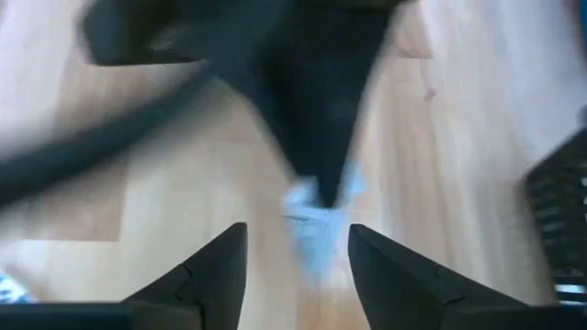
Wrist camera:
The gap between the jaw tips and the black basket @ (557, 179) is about 131 millimetres.
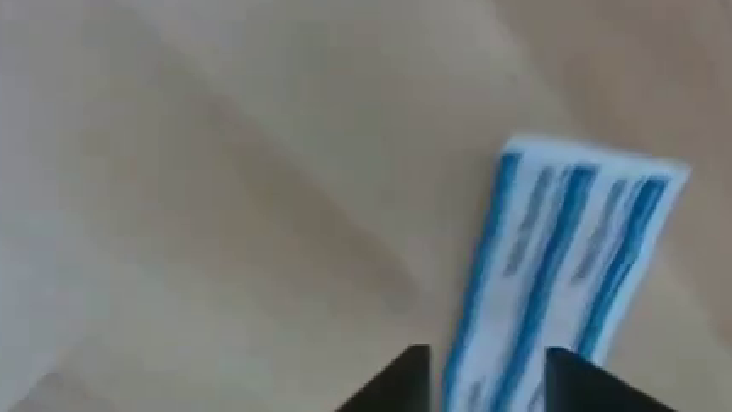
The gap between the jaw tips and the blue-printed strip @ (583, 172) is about 42 millimetres.
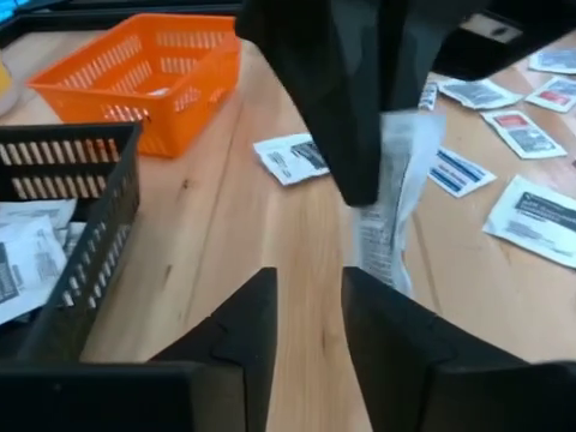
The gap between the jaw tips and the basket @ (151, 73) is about 347 millimetres.
